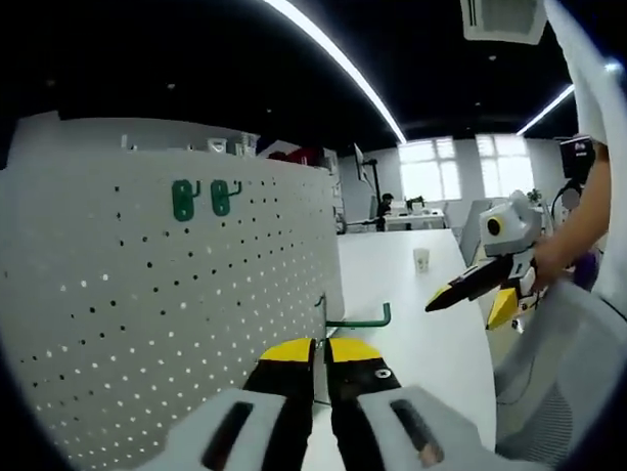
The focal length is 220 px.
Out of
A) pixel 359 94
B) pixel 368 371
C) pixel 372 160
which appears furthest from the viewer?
pixel 359 94

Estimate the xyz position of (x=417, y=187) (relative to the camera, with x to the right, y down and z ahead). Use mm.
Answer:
(2724, -1248, 5102)

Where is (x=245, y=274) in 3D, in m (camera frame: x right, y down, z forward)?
(-0.091, 0.053, 0.277)

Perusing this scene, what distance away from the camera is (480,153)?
420.0 centimetres

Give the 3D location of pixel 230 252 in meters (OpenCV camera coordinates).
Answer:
(-0.104, 0.021, 0.257)

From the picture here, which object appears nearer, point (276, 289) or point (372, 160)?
point (276, 289)

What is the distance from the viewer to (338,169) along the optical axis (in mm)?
5460

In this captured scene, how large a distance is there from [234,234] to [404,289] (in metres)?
0.584

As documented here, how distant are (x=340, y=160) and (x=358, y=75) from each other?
138.84 inches

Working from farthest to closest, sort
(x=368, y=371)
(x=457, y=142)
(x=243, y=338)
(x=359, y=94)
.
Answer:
1. (x=457, y=142)
2. (x=359, y=94)
3. (x=243, y=338)
4. (x=368, y=371)

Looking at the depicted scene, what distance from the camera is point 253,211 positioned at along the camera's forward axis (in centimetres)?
29.2

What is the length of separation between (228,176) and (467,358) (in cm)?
49.2

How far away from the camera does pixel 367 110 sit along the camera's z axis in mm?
3582

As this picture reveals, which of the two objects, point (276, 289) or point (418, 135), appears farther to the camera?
point (418, 135)

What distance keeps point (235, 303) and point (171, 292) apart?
0.301ft

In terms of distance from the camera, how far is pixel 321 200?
0.454 meters

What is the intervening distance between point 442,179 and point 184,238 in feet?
19.524

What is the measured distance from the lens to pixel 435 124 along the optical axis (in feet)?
13.416

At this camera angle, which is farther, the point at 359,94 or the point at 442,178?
the point at 442,178

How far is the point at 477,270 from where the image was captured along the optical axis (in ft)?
0.765

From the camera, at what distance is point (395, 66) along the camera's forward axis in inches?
87.02

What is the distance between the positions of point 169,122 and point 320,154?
3558 millimetres

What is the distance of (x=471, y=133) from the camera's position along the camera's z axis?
419.6cm
